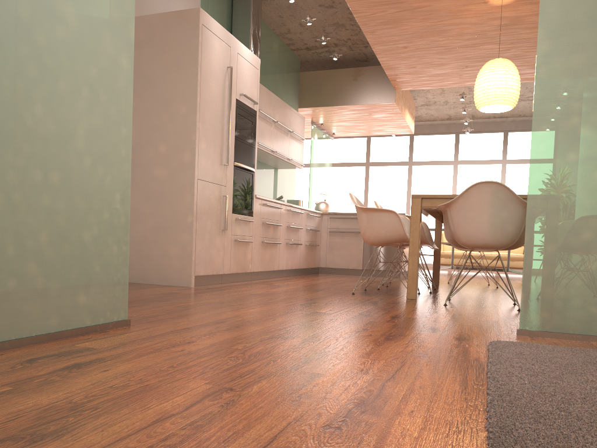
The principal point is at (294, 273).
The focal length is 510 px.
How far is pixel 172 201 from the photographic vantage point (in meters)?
4.32

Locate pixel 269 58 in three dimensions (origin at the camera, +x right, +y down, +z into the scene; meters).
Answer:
(-0.35, -3.01, 7.18)

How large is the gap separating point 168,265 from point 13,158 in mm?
2738

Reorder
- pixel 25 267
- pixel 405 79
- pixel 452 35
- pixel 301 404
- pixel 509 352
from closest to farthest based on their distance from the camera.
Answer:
pixel 301 404 → pixel 25 267 → pixel 509 352 → pixel 452 35 → pixel 405 79

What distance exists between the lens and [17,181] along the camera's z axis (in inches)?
65.4

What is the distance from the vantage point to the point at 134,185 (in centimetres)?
445

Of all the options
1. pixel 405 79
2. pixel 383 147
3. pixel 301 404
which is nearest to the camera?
pixel 301 404

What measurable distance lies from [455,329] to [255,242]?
127 inches

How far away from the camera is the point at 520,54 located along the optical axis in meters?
6.19

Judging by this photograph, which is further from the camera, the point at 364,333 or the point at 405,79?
the point at 405,79

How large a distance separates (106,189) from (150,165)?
246 cm

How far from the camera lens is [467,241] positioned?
363 centimetres

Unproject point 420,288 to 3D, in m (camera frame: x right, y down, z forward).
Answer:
(1.29, 0.15, 5.28)

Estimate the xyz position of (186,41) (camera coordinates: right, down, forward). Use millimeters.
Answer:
(-884, -1910, 4223)

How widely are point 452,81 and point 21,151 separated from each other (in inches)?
268

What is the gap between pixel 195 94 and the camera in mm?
4213

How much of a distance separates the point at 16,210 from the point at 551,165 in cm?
219

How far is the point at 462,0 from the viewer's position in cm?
494

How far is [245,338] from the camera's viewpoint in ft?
6.63

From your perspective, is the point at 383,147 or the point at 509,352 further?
the point at 383,147

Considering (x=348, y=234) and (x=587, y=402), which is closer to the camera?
(x=587, y=402)

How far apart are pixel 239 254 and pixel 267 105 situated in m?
2.22

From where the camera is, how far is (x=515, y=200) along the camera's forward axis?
11.3 feet
